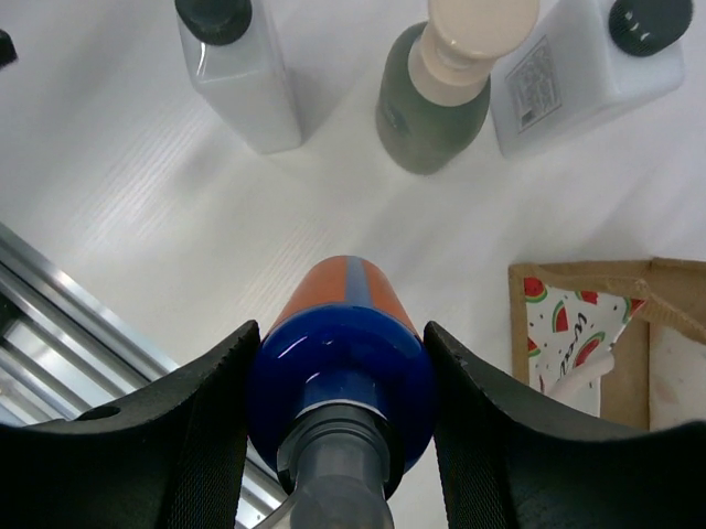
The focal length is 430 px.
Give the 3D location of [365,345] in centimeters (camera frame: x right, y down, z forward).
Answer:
(0.3, 2.0, 10.9)

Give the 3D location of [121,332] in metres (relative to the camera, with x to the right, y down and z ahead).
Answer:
(-0.209, 0.058, 0.388)

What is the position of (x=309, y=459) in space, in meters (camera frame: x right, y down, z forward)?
(-0.009, 0.038, 0.086)

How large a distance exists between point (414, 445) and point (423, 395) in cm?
1.4

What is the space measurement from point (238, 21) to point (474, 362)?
196mm

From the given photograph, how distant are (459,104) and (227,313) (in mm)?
261

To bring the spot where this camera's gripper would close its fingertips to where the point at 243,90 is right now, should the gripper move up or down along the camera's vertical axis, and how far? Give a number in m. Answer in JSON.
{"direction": "up", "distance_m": 0.117}

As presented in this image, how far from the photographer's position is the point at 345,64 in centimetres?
38.0

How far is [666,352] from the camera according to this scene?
1.181 feet

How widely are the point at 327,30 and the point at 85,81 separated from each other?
21.7 cm

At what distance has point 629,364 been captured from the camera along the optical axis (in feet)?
1.273

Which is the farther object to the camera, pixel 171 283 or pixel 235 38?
pixel 171 283

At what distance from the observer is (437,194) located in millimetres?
388

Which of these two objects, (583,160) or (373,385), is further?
(583,160)

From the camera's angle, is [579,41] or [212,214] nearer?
[579,41]

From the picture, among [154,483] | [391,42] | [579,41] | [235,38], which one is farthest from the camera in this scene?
[391,42]

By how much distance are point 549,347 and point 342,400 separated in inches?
12.06

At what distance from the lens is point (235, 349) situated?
0.369ft

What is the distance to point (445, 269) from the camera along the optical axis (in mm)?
391

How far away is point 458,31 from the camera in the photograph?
18.1 cm

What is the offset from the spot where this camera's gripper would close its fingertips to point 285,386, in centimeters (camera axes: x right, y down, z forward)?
(-1.3, 1.0, -4.0)

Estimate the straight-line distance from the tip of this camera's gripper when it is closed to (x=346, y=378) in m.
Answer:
0.044

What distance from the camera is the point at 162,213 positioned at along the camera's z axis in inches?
15.08

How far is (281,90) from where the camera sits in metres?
0.252

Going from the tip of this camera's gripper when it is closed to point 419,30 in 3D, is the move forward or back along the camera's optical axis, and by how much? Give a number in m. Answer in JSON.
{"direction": "forward", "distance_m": 0.098}

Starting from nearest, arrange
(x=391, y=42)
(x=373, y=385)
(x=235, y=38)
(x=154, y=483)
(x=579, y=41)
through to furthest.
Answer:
(x=154, y=483) → (x=373, y=385) → (x=235, y=38) → (x=579, y=41) → (x=391, y=42)

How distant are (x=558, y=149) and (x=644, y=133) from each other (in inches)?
3.20
